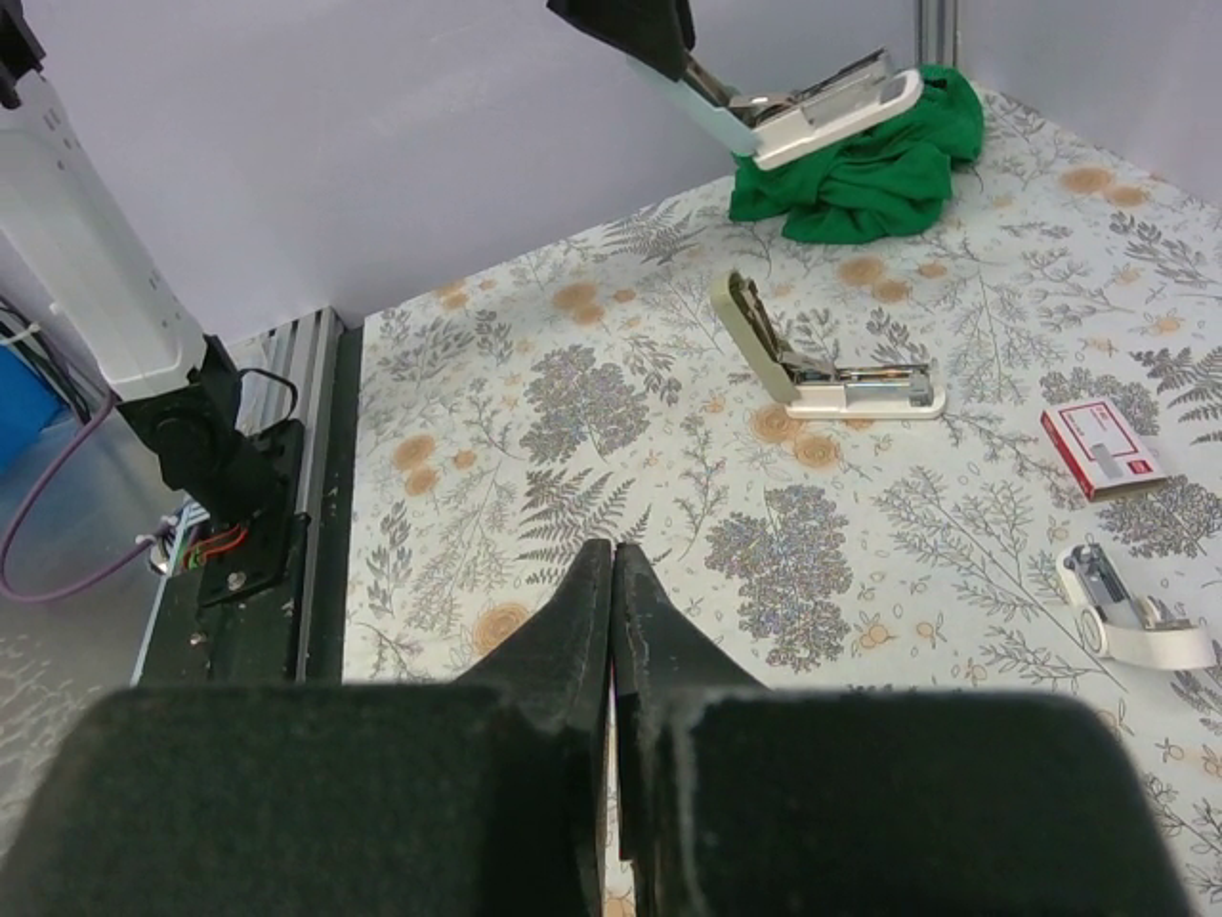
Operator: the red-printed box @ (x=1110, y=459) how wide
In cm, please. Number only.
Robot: 4.3
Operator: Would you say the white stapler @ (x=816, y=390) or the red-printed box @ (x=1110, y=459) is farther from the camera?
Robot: white stapler
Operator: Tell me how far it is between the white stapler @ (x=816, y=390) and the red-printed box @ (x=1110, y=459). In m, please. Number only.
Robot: 0.175
